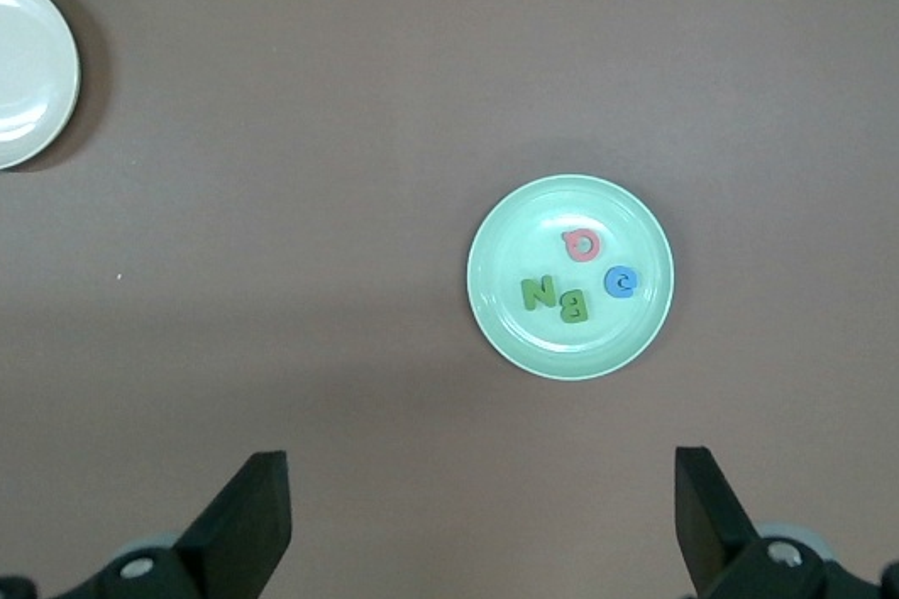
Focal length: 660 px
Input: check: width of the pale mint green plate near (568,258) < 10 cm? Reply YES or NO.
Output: NO
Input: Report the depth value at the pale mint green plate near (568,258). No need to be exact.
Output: 65 cm
